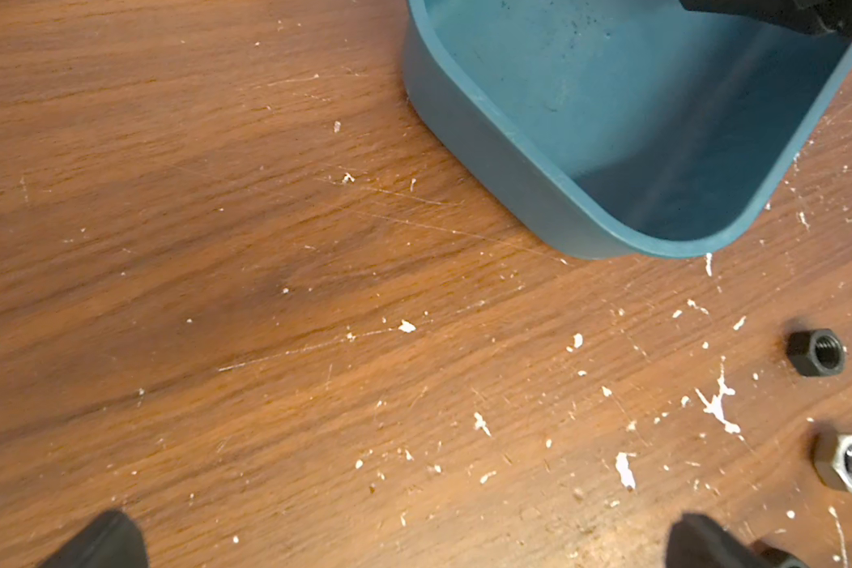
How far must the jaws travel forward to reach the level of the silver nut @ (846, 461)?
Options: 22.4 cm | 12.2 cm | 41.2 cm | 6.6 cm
12.2 cm
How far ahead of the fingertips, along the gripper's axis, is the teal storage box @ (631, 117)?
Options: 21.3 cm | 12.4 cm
21.3 cm
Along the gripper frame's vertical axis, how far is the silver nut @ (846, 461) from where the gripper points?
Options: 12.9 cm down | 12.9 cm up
12.9 cm down
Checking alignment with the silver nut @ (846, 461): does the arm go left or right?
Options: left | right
right
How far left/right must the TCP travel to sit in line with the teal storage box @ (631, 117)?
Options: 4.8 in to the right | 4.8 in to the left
4.8 in to the right
